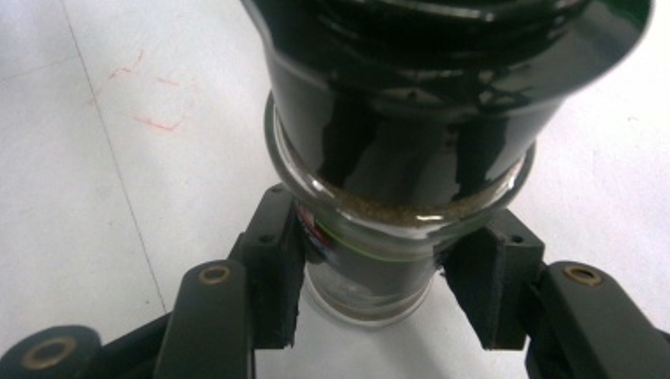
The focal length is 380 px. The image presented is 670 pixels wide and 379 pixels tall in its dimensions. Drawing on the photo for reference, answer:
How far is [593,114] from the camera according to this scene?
0.516 feet

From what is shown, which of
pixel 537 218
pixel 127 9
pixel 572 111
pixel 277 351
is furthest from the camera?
pixel 127 9

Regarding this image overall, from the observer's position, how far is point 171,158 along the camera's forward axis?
148 mm

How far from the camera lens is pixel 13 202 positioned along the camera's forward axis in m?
0.14

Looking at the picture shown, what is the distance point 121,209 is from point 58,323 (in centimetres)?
4.0

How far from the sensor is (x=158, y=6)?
19.3cm

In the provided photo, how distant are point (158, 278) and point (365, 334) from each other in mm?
70

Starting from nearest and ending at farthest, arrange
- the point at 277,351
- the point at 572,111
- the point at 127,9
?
the point at 277,351 → the point at 572,111 → the point at 127,9

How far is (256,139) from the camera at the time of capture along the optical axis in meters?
0.15

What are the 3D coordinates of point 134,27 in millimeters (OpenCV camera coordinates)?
(-97, -79, 185)

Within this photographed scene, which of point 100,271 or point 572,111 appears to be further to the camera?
point 572,111

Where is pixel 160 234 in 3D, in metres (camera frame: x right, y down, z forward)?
(-0.061, 0.016, 0.133)

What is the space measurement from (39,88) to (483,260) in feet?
0.62

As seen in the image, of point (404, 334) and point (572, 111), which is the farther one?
point (572, 111)

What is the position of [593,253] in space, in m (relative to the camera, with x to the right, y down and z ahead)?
(0.089, 0.022, 0.129)

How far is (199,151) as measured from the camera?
0.15 meters

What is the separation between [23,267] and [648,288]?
0.678 ft

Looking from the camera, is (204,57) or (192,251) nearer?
(192,251)

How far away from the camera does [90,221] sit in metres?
0.14

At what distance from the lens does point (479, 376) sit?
0.11 metres

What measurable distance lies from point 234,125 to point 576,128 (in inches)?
5.51

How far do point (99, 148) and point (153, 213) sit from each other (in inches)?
1.56

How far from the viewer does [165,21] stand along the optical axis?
0.612 feet
